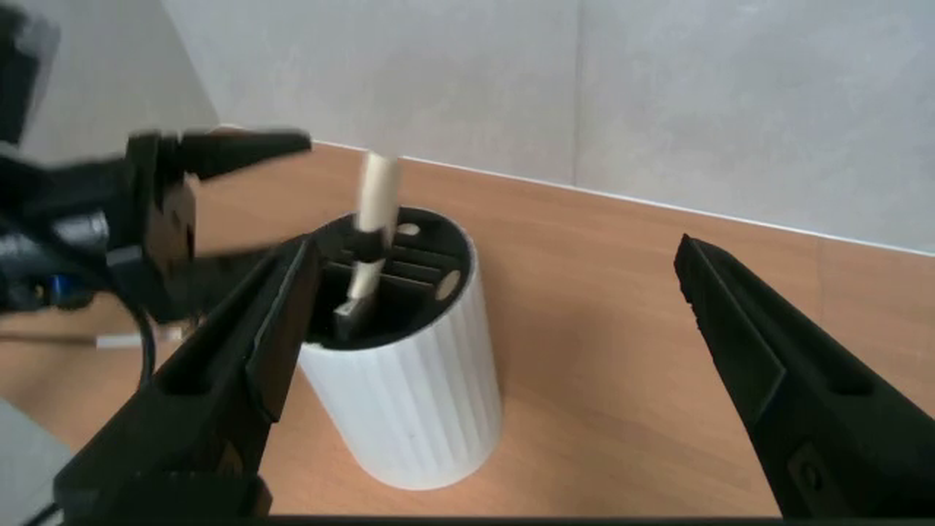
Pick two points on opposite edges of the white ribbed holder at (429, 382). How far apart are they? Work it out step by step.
Physical size ~ 12.7 cm
Edge pixels: (342, 435), (490, 347)
Apparent size = sqrt((490 - 342)**2 + (435 - 347)**2) = 172 px
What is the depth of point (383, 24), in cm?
69.5
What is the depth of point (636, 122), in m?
0.606
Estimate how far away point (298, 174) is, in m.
0.907
